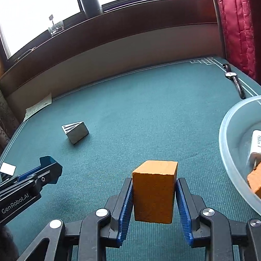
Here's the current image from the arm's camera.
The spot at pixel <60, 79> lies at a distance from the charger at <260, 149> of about 68.1 cm.
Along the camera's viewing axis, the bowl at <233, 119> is 18.6 cm out.
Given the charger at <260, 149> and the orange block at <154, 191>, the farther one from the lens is the charger.
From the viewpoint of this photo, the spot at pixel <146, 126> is 27.9 cm away.
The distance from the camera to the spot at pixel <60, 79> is 59.9 cm.
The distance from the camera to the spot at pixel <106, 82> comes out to 51.6 cm.
